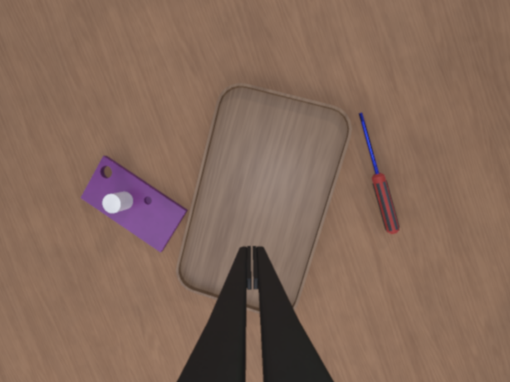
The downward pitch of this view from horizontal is 82°.
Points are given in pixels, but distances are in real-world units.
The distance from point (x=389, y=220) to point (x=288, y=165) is 0.132 metres.
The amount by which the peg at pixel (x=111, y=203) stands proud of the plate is 0.028 metres.
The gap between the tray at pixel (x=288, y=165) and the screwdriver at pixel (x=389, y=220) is 0.011 metres.
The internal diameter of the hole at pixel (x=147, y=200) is 0.011 metres.
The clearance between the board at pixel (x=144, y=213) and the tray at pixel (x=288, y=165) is 0.006 metres.
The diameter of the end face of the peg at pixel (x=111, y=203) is 0.023 metres.
